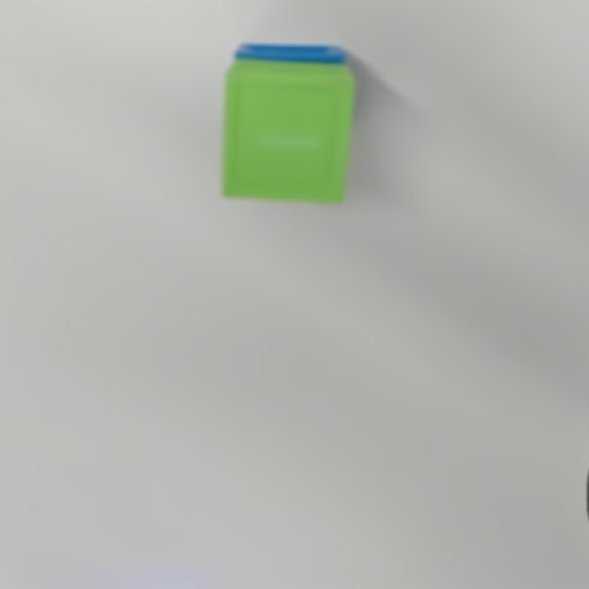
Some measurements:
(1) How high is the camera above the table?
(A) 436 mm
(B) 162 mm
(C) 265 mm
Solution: A
